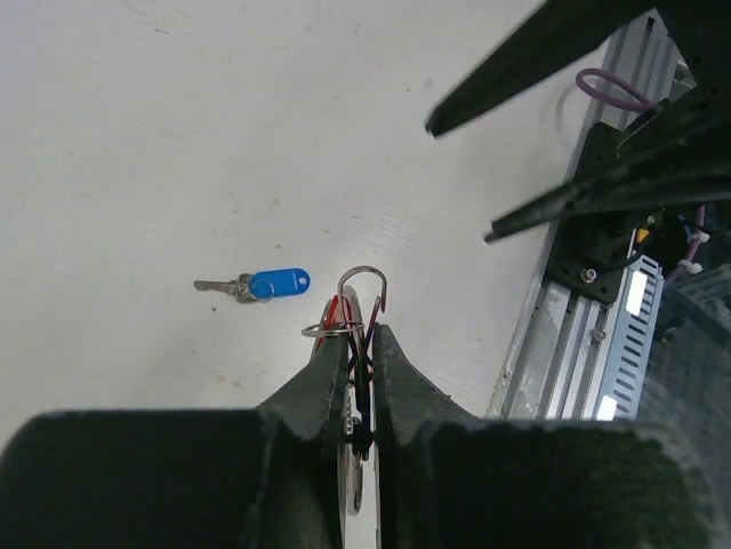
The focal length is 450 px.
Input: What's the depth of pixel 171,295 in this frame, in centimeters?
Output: It's 34.6 centimeters away.
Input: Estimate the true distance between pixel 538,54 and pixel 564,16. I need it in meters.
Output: Estimated: 0.009 meters.
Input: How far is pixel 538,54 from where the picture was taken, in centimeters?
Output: About 10.3 centimeters from the camera.
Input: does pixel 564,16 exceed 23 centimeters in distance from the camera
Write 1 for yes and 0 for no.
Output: 0
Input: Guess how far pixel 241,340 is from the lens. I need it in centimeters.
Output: Approximately 34.5 centimeters.
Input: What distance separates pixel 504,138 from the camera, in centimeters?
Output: 45.3 centimeters, roughly.
